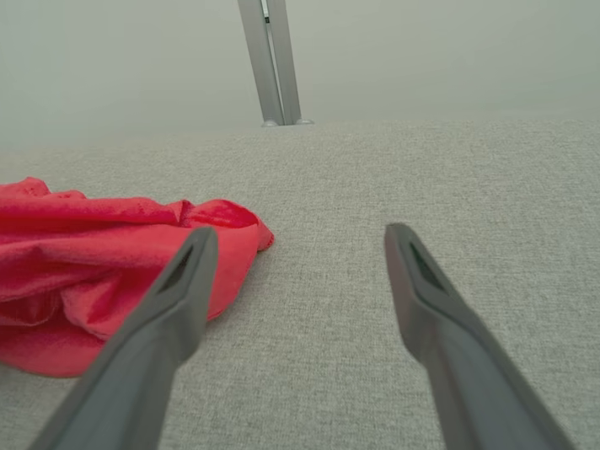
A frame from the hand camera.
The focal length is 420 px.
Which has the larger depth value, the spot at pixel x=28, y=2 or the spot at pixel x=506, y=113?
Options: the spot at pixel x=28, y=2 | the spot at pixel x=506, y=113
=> the spot at pixel x=28, y=2
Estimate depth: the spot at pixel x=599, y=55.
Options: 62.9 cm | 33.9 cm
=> 62.9 cm
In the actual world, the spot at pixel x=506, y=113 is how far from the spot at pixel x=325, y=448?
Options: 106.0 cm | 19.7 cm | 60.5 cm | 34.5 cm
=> 34.5 cm
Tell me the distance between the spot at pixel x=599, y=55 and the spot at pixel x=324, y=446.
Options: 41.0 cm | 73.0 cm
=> 73.0 cm
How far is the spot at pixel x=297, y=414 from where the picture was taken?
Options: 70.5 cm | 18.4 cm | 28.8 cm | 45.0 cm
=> 18.4 cm
